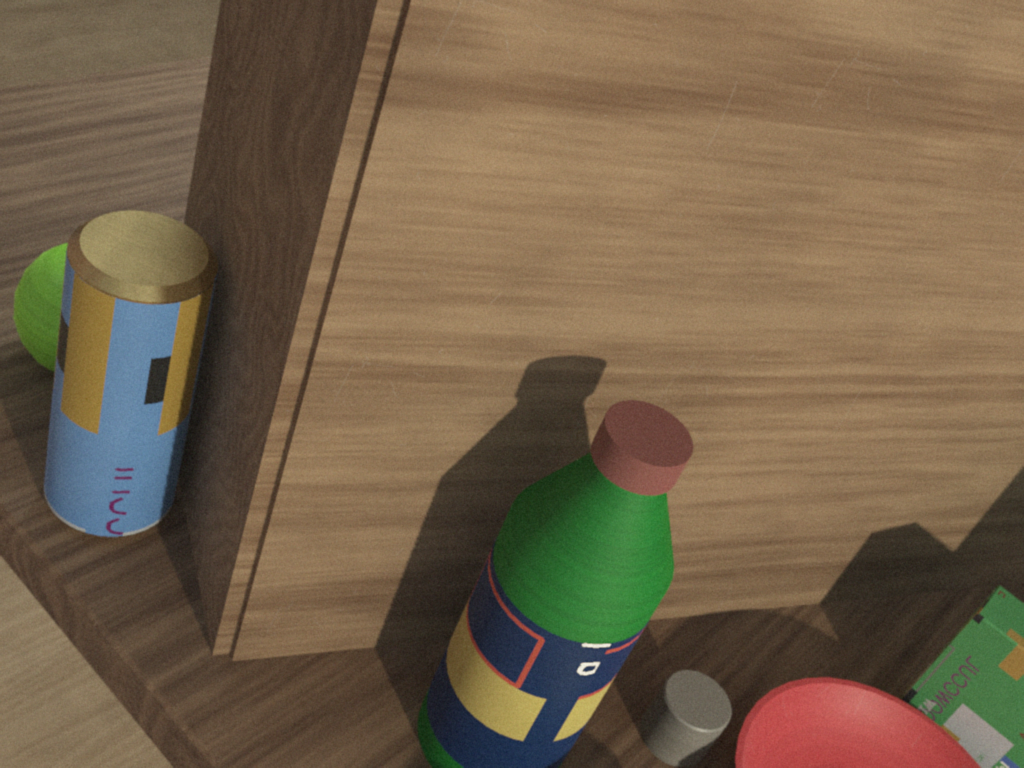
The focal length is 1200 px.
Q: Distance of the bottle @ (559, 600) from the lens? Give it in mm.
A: 389 millimeters
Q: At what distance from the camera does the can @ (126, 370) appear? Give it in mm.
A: 437 millimeters
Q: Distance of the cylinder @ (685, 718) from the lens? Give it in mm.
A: 486 millimeters
